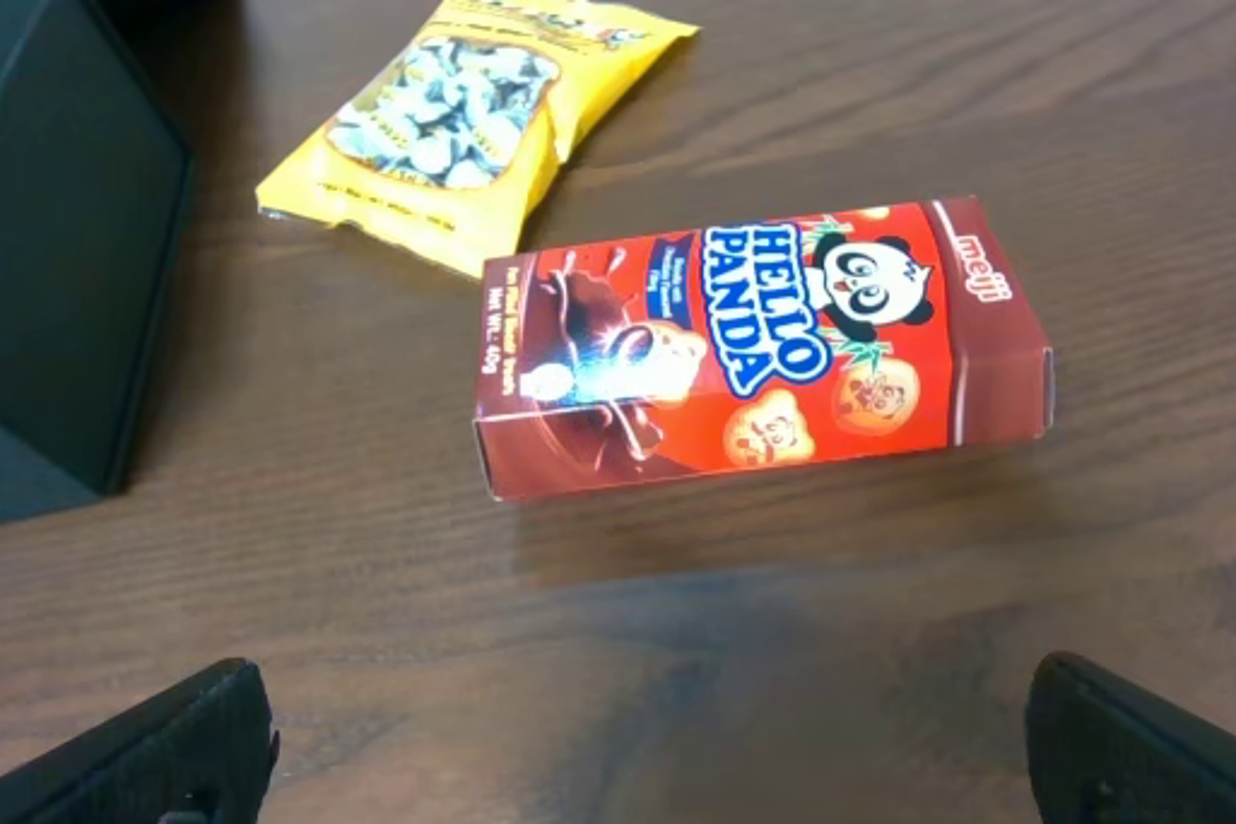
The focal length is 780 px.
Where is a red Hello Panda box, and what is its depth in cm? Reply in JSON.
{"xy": [801, 338], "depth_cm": 19.2}
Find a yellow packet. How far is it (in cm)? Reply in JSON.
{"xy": [427, 167], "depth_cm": 27.9}
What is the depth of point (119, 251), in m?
0.27
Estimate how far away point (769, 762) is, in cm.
17.9
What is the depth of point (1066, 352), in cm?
22.9
